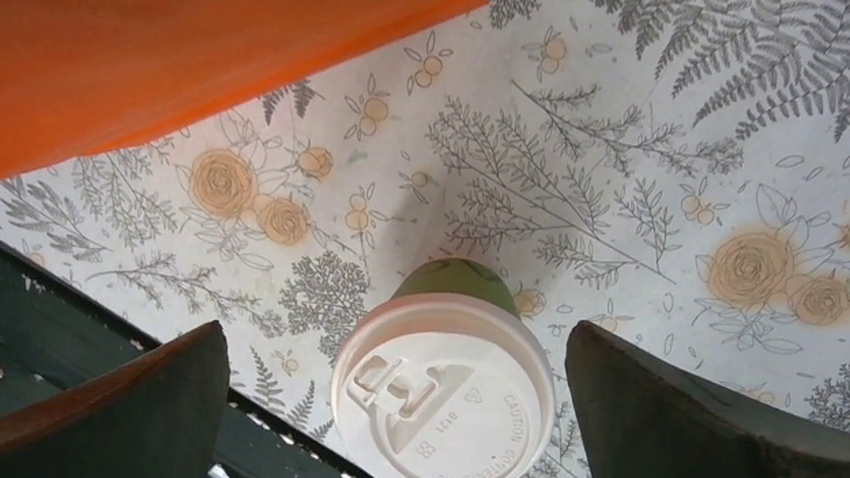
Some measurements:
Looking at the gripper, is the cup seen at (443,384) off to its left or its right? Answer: right
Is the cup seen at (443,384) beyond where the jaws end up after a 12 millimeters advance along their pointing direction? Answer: yes
